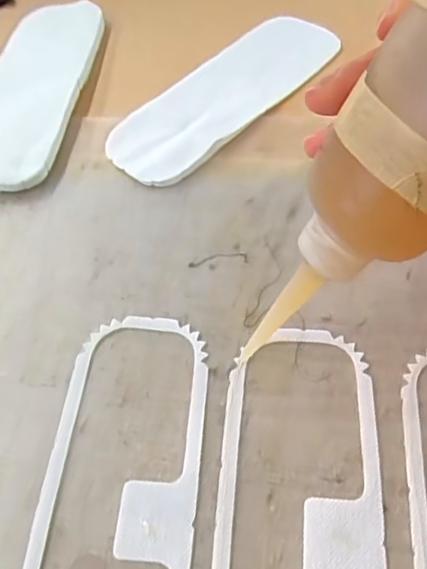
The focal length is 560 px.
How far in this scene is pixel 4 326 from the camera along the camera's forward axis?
0.954ft

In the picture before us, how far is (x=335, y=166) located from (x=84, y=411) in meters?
0.157

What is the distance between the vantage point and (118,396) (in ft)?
0.865

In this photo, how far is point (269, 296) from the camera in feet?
0.954

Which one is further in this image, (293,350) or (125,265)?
(125,265)

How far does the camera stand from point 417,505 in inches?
8.92

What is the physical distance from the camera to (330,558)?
216mm

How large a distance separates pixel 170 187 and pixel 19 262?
0.319 feet

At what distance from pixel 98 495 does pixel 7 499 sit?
1.57 inches

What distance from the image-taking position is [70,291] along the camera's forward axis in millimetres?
302

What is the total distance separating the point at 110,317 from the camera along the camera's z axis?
29.0cm

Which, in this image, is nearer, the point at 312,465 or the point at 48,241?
the point at 312,465

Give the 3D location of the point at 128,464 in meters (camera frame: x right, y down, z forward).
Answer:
(-0.038, 0.080, 0.244)

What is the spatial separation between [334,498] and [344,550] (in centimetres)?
2.1

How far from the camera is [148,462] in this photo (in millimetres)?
244

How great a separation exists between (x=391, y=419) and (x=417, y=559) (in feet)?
0.195

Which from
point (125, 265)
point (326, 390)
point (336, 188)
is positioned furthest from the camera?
point (125, 265)

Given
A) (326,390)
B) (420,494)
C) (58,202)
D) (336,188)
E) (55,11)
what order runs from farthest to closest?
(55,11) > (58,202) > (326,390) > (420,494) > (336,188)

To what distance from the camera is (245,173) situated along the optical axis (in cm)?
34.4

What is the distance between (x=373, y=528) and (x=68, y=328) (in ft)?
0.568

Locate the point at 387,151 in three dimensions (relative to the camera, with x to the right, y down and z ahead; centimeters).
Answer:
(5.6, -4.3, 18.2)

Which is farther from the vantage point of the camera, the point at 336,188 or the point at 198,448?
the point at 198,448

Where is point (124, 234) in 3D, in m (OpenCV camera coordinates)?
(-0.051, -0.029, 0.322)
